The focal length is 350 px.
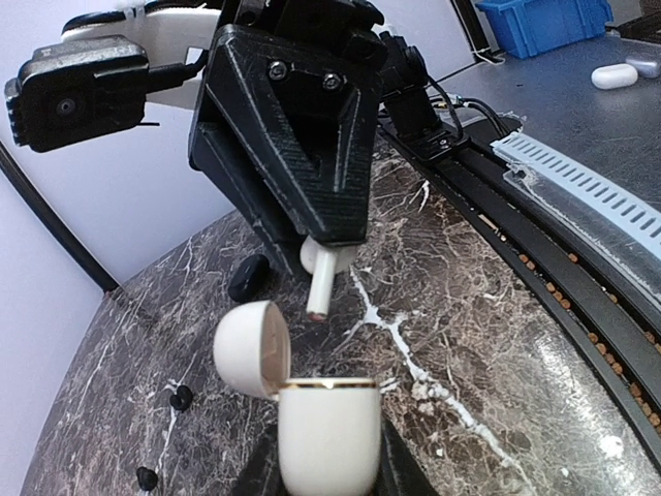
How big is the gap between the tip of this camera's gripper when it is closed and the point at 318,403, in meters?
0.04

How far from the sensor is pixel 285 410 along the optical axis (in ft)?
0.21

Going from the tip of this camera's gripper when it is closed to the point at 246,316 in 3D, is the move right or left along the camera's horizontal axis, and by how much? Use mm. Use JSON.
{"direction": "left", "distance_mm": 19}

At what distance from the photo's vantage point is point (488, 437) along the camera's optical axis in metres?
0.16

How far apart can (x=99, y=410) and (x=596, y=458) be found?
1.691 ft

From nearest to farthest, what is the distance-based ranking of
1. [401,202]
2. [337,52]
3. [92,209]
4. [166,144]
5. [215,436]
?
[337,52] < [215,436] < [401,202] < [166,144] < [92,209]

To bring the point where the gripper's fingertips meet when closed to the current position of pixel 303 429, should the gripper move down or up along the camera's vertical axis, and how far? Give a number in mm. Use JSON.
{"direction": "up", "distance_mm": 21}

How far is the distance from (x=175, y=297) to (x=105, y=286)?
1.388 feet

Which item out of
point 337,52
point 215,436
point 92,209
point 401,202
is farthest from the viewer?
point 92,209

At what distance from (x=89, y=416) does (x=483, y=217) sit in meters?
0.54

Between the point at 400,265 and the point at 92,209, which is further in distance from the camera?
the point at 92,209

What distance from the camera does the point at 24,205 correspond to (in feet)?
2.05

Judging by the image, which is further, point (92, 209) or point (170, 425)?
point (92, 209)

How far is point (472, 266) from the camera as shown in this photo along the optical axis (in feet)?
0.85

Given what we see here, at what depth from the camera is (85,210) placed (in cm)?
70.1

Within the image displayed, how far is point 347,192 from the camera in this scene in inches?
4.08

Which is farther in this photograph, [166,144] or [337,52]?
[166,144]

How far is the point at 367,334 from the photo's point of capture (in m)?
0.27

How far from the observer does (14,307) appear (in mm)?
509

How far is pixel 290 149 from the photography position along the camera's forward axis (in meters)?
0.10

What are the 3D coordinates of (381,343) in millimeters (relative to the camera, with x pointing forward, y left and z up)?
(252, -44, -69)

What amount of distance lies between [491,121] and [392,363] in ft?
1.12

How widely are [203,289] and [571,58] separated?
69.0 cm

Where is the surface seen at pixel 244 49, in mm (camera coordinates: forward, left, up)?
(104, 26, 67)

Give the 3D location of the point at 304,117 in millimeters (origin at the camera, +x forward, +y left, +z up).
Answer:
(129, 7, 51)

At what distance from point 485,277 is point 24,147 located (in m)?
0.92

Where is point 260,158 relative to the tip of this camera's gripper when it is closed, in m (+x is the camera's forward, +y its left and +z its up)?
(0.010, 0.021, 0.081)
